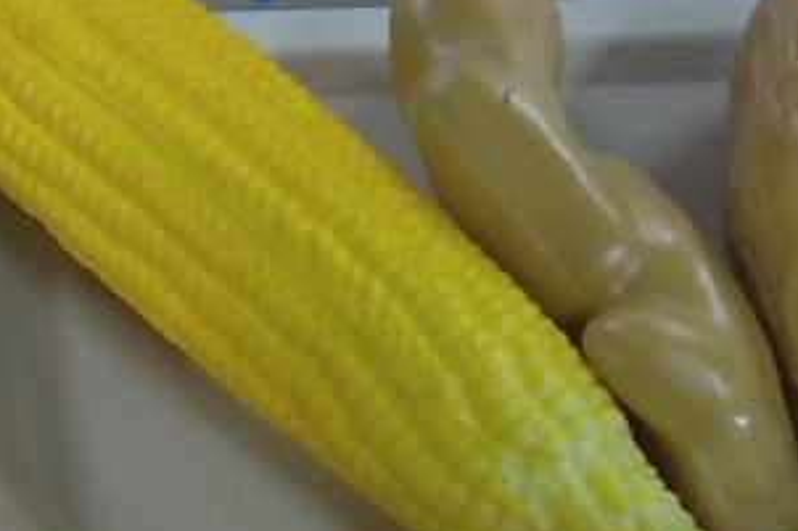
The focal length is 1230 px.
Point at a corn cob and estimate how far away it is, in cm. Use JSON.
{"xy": [128, 117], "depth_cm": 18.9}
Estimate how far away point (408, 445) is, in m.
0.168
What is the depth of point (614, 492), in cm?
16.0
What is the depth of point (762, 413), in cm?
16.7
